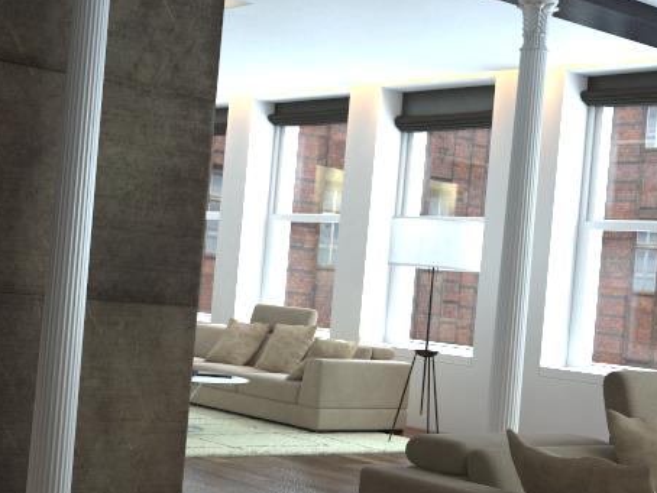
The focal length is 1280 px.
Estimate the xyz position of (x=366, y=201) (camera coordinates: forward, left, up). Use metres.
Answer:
(11.76, -0.34, 0.41)

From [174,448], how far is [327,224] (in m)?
6.61

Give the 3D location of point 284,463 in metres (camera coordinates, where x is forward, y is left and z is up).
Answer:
(8.18, 0.28, -1.39)

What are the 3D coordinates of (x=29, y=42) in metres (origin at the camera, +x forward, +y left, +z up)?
(5.56, 1.31, 0.90)

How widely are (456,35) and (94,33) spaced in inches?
167

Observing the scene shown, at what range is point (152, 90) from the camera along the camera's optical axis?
6.01 meters

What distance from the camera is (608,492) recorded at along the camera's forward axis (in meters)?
3.55

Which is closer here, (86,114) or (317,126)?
(86,114)

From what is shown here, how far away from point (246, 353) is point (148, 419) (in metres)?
5.15

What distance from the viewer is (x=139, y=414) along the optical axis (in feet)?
19.7

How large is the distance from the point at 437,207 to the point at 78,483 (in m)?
6.35

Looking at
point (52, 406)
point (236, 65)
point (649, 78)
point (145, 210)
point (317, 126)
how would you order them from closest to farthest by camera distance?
point (52, 406) → point (145, 210) → point (649, 78) → point (236, 65) → point (317, 126)

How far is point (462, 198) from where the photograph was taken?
11417 millimetres

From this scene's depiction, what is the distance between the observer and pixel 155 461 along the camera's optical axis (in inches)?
240

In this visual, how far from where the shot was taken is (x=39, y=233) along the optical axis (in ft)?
18.5

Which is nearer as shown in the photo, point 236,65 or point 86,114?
point 86,114

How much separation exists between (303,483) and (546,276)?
11.5ft

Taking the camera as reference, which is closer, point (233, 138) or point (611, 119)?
point (611, 119)

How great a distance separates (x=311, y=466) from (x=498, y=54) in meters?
3.53

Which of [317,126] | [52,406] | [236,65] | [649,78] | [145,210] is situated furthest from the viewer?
[317,126]

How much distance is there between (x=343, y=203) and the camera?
12.0m

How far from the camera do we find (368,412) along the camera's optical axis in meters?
10.2

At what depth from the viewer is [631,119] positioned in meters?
10.2
